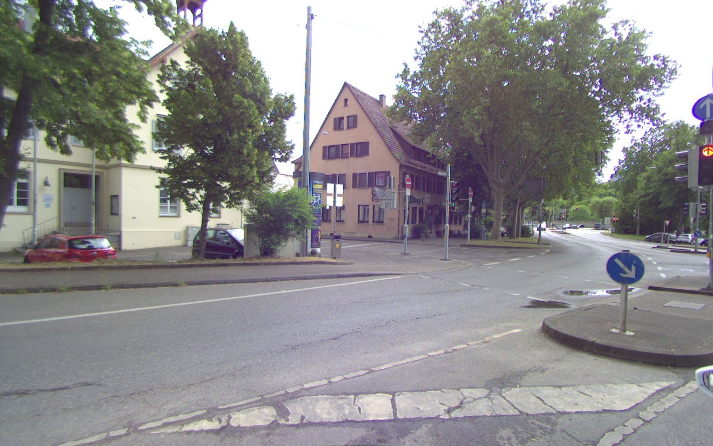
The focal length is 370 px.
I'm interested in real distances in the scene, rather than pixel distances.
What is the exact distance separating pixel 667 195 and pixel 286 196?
221 ft

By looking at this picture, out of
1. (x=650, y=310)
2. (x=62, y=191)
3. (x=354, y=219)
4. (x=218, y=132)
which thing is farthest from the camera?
(x=354, y=219)

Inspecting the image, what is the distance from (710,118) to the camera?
8903 mm

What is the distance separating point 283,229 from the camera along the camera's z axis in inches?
487

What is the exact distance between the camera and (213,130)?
10018mm

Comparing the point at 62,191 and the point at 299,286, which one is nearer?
the point at 299,286

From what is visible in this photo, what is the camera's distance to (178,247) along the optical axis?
2099 centimetres

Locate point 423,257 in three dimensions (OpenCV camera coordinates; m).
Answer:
(2.80, 1.34, 16.06)

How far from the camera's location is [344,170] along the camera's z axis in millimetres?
35468

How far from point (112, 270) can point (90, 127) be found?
668cm

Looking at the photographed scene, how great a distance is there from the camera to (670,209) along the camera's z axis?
58.9 metres

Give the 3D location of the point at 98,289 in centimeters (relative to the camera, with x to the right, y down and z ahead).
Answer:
(-516, 121, 724)

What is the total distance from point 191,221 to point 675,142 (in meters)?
72.0

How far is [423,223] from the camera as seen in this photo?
3673 cm

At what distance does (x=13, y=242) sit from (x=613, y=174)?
90008 mm

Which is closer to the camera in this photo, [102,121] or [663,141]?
[102,121]

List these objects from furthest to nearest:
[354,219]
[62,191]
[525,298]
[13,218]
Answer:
[354,219]
[62,191]
[13,218]
[525,298]

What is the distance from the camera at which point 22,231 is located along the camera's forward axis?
19117 mm

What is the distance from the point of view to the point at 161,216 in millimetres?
21954

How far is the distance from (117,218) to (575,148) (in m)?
35.5

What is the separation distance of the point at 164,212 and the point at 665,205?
238 ft

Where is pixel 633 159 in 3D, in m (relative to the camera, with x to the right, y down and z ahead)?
(54.38, -12.58, 72.44)

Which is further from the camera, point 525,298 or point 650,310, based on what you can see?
point 525,298
